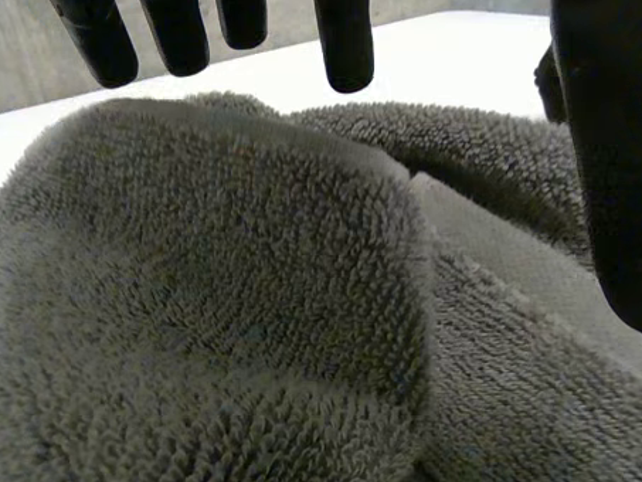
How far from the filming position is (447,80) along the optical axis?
19.49 inches

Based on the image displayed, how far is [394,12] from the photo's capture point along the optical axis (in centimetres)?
85.8

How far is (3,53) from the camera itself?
60.1 centimetres

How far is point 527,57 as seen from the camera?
0.55 meters

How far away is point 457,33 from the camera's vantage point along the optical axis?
2.341 ft

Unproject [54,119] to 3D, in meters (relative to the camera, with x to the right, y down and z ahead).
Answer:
(-0.275, -0.125, 0.580)

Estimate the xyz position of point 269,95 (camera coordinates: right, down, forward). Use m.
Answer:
(-0.049, -0.142, 0.539)

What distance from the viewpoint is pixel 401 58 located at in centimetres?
60.0

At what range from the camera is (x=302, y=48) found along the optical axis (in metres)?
0.75

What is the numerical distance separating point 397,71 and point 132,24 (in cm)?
33.0

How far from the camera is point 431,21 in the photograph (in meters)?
0.82

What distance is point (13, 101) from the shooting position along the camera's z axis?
623mm

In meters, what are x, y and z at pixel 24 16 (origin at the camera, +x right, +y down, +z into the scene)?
(-0.318, -0.242, 0.599)
